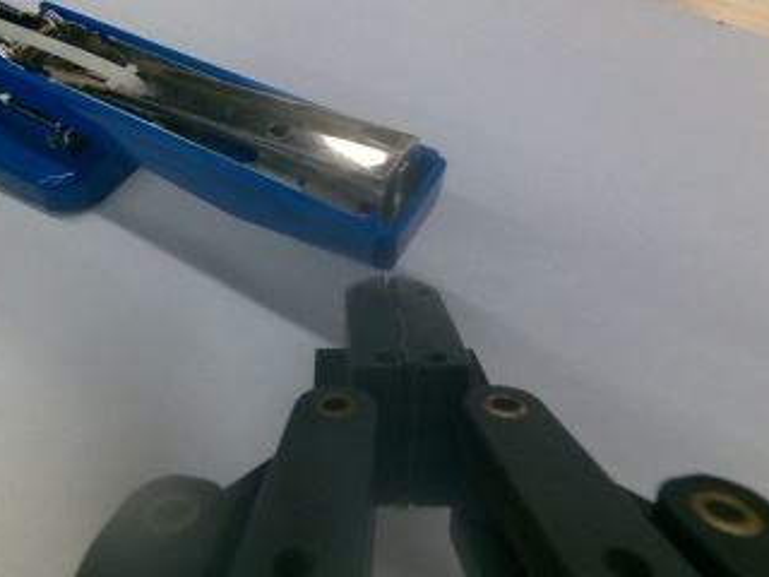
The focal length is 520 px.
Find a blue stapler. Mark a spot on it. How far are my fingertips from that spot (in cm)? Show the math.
Where the fingertips would meet: at (381, 318), depth ≈ 11.2 cm
Blue stapler: at (42, 99), depth ≈ 12.2 cm
Forward = object depth − fingertip depth = 12.2 − 11.2 = 1.0 cm
Right of the fingertips ≈ -7.9 cm
Down from the fingertips ≈ -5.1 cm
Straight-line distance = √(forward² + right² + down²) = √(1.0² + (-7.9)² + (-5.1)²) = 9.5 cm
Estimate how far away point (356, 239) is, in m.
0.097
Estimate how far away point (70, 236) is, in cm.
13.3
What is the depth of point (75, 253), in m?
0.130
